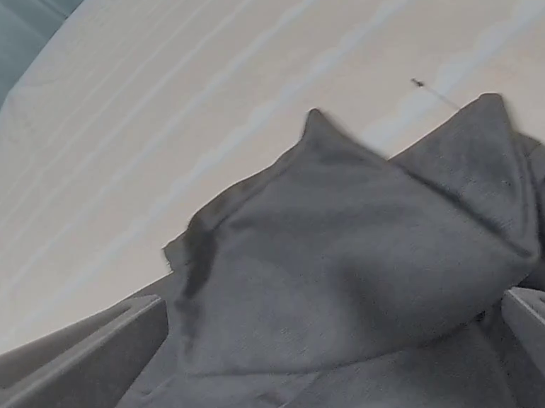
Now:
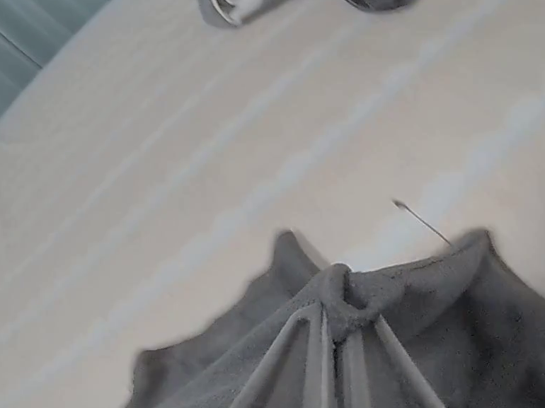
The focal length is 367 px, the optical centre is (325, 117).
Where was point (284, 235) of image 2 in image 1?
[315, 113]
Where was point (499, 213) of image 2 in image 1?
[504, 84]
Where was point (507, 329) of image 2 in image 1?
[510, 170]
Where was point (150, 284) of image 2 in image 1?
[190, 174]
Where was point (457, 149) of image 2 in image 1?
[469, 36]
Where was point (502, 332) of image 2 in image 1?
[506, 174]
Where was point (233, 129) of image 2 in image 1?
[267, 38]
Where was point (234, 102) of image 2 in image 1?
[267, 16]
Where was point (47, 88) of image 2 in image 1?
[78, 32]
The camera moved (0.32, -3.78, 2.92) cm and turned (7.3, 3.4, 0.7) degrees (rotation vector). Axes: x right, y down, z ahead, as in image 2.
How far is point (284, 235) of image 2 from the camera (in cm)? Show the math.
Match in image 1: (315, 113)
Lens distortion: small
Corrected for the turn = (315, 113) rotated by (-7.3, -3.4, -0.7) degrees = (293, 160)
Disparity in y = 160 - 235 = -75 px
Pixels from centre = 160 - 117 = 43 px
Depth = (focal length × move down - pixels from centre × move ahead) / disparity = (367 × (-3.78) - 43 × 2.92) / (-75) = (-1387.26 - 125.56) / (-75) = -1512.82 / (-75) = 20.2 cm
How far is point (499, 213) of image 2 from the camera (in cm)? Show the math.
Match in image 1: (504, 84)
Lens distortion: too large to triangulate
Estimated depth ≈ 15.1 cm
